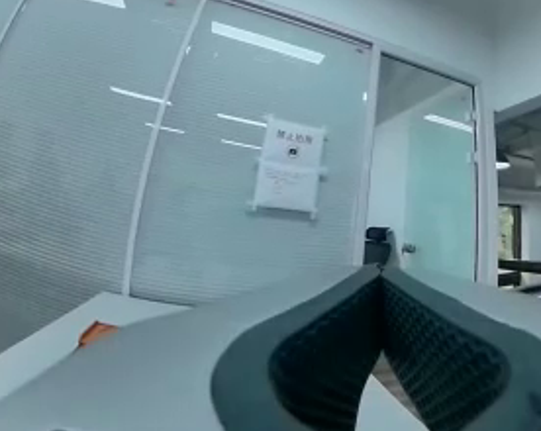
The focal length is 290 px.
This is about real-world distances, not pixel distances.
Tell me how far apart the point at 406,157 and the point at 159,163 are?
1.397m

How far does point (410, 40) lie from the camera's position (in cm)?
162.5

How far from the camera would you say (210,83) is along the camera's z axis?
1522mm

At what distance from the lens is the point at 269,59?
155.2 centimetres

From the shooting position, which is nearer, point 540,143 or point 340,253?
point 340,253

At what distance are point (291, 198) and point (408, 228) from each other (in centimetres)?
75.1

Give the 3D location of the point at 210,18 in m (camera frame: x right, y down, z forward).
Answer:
(-0.415, -1.063, 1.506)

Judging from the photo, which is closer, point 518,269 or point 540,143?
point 518,269

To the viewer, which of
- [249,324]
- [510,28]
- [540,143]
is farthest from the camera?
[540,143]

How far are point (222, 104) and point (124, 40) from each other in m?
0.663

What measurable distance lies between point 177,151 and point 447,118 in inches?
68.65

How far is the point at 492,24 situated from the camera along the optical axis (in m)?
1.685

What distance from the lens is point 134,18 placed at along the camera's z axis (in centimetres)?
146.7

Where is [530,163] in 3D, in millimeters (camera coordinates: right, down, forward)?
(4290, -596, 3709)

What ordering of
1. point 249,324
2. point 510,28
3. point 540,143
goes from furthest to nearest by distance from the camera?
point 540,143 → point 510,28 → point 249,324

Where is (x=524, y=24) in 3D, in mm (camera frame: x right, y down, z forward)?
(1843, -1360, 1327)

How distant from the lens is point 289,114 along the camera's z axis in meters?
1.577

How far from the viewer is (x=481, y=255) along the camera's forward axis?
5.730 ft

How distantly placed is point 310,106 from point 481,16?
6.103 ft

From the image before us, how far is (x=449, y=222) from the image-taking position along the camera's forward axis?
1.765m

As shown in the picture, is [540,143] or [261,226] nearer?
[261,226]

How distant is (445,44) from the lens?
5.431 ft

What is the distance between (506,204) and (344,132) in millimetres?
5696
